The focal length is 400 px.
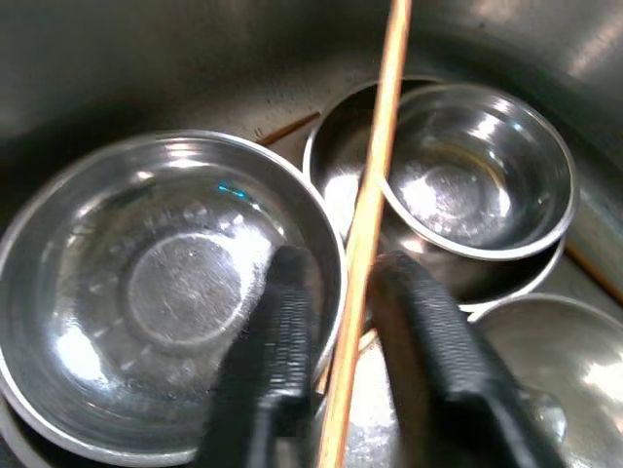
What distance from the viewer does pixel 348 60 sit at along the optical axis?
320 mm

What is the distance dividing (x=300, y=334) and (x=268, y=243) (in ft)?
0.597

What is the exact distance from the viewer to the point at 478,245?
0.281 meters

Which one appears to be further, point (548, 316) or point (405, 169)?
point (405, 169)

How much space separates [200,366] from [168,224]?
3.38 inches

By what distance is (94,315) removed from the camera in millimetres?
213

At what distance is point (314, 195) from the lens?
0.743ft

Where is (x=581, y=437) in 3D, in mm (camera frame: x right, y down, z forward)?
(154, 119, 226)

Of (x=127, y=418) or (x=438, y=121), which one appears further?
(x=438, y=121)

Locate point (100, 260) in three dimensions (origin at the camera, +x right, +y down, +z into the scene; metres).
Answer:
(-0.119, 0.018, 0.223)

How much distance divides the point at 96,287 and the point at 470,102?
284mm

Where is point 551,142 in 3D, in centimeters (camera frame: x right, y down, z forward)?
(17.2, -6.2, 28.2)

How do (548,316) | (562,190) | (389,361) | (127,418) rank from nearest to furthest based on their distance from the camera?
(389,361) < (127,418) < (548,316) < (562,190)

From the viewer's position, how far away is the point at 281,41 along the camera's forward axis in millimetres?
283

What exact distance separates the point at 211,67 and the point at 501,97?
209mm

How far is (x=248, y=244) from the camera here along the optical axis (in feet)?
0.805

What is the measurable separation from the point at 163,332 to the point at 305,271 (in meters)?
0.168

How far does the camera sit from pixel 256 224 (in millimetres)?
247

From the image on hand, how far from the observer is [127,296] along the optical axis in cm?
22.5

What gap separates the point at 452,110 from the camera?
0.305m

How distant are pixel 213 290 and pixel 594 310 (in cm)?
21.7

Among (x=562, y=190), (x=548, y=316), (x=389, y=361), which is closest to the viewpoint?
(x=389, y=361)

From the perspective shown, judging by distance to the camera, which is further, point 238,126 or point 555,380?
point 238,126
